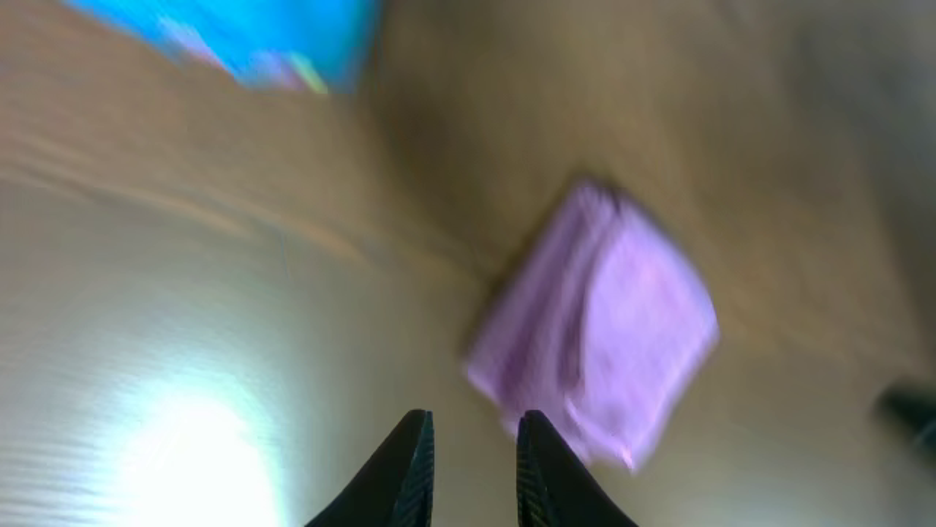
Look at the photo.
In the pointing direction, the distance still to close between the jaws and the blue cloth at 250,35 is 13.6 centimetres.
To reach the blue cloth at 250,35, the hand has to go left.
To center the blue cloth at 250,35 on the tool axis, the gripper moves 8.7 centimetres to the left and 7.1 centimetres up.
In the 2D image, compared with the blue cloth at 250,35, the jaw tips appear lower.
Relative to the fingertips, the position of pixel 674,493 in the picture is lower.
